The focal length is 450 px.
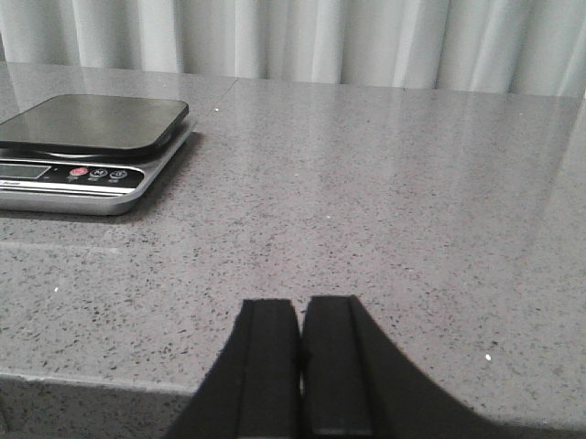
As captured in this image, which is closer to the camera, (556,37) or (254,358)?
(254,358)

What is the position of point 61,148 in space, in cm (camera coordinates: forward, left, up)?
(34.6, 17.4, 4.6)

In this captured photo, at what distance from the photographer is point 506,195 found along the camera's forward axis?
39.1cm

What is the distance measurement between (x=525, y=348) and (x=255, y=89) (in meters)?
0.559

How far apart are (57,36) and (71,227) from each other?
615 mm

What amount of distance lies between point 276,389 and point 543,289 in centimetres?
24.9

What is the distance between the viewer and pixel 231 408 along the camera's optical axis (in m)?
0.070

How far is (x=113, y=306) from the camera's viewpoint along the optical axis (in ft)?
0.781

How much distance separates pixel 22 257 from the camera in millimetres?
274

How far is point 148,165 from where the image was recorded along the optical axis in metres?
0.350

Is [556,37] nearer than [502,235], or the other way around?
[502,235]

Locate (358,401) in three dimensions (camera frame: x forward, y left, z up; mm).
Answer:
(74, -11, -32)

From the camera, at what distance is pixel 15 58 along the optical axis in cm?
77.6

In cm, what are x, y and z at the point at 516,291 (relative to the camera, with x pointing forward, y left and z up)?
(26.8, -13.3, -4.8)

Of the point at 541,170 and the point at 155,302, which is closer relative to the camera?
the point at 155,302

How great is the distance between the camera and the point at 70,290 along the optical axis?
24.8cm

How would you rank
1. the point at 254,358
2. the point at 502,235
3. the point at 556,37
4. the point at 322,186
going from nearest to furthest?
the point at 254,358 → the point at 502,235 → the point at 322,186 → the point at 556,37

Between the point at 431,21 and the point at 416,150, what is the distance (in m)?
0.336

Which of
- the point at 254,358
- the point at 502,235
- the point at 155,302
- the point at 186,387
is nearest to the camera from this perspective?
the point at 254,358

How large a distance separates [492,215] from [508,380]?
17.4 cm

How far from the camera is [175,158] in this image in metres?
0.425

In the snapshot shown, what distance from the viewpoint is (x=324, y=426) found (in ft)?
0.228

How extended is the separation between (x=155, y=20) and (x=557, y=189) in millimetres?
633
